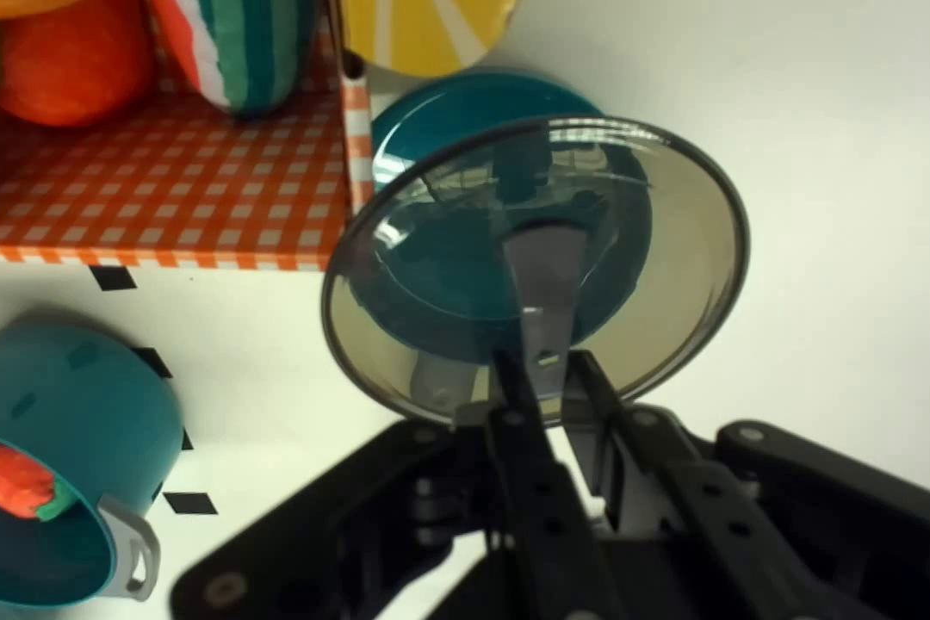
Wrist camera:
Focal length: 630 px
The overall length of the lid located at (551, 239) works out to 11 centimetres.
